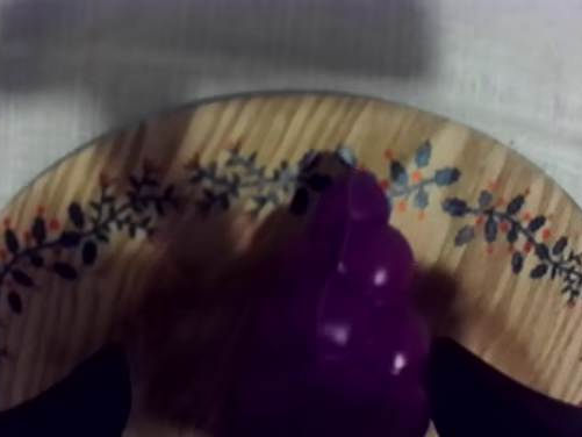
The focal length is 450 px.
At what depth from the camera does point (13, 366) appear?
14.3 cm

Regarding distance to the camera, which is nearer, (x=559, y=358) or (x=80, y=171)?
(x=80, y=171)

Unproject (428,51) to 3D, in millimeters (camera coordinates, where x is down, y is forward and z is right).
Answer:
(-59, 146, 49)

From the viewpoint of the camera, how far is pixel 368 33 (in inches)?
5.65

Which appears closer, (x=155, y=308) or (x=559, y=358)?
(x=155, y=308)

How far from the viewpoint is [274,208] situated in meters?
0.118

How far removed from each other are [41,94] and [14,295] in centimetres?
7.4

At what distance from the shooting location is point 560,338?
154 mm

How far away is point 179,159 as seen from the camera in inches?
4.86

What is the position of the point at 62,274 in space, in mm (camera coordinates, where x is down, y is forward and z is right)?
(19, 138, -77)

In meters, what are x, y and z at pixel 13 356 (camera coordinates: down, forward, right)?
(0.053, 0.142, -0.106)

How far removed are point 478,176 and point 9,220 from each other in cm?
16.0

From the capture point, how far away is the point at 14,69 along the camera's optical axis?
0.455ft

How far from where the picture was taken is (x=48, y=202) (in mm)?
133

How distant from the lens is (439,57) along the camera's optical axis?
147 mm

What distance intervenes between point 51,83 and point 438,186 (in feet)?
0.455

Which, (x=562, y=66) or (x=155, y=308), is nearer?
(x=155, y=308)

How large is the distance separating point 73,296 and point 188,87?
8.1cm

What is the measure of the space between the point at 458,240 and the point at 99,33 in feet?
0.467

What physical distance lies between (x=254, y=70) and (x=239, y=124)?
0.035 m

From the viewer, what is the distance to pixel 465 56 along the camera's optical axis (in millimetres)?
147
